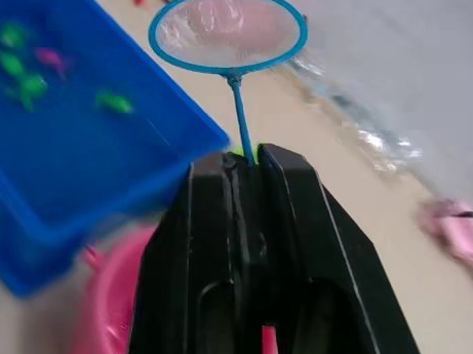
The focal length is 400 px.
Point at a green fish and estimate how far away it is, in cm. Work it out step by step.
Pixel: (107, 100)
Edge pixels: (96, 97), (131, 105)
Size in pixels = sqrt((131 - 96)**2 + (105 - 97)**2) = 36 px
Actual size ~ 3.1 cm
Depth = focal length * actual size / size in pixels = 400 * 3.1 / 36 = 34.4 cm
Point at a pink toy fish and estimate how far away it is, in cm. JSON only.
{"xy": [47, 56], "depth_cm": 36.2}
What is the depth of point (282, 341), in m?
0.068
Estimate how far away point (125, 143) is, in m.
0.346
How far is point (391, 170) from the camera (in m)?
0.610
